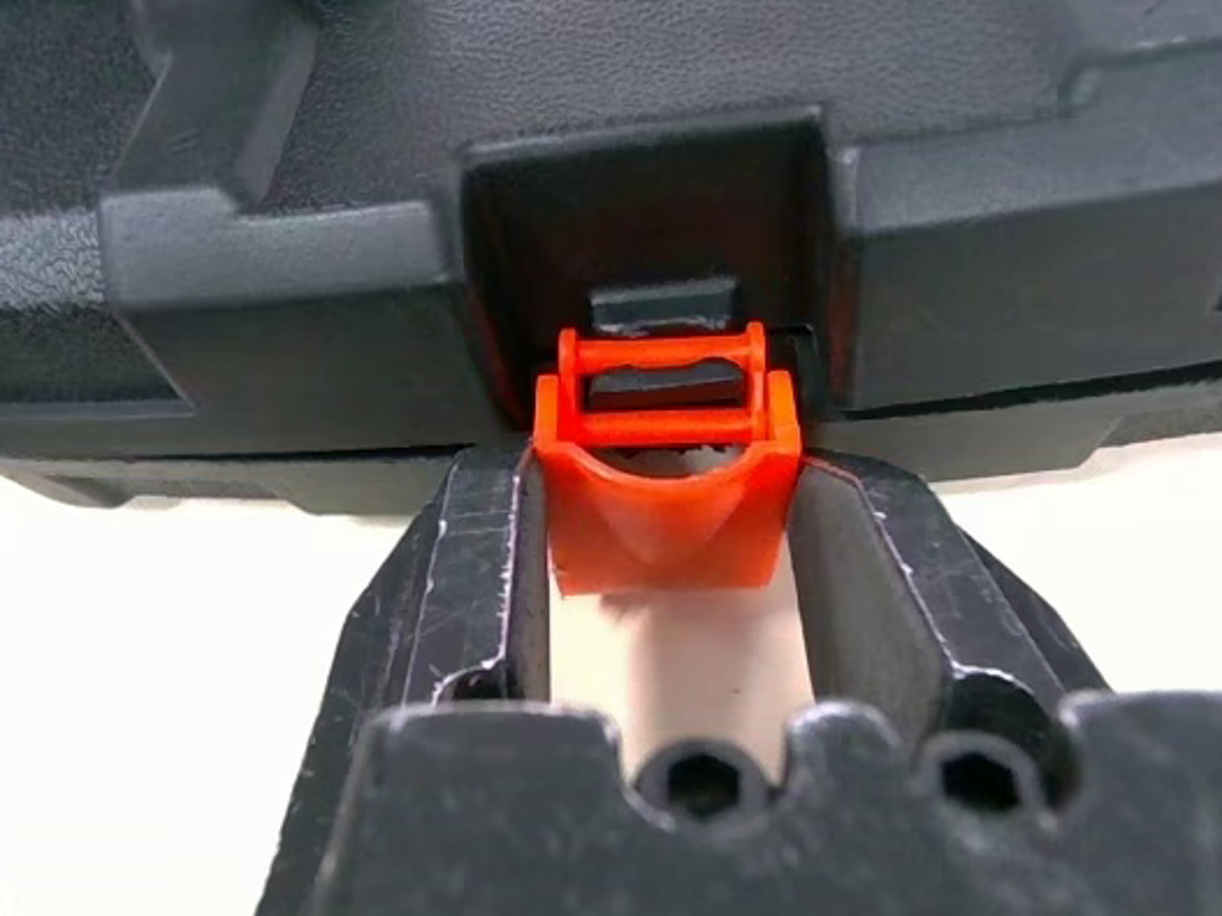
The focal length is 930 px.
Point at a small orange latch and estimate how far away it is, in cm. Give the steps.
Location: (701, 529)
Edges: (541, 462), (801, 456)
Apparent size = sqrt((801 - 541)**2 + (462 - 456)**2) = 260 px
Physical size ~ 2.7 cm
Depth = focal length * physical size / apparent size = 930 * 2.7 / 260 = 9.7 cm
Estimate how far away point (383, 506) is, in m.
0.13
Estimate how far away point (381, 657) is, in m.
0.07
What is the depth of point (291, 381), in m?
0.10
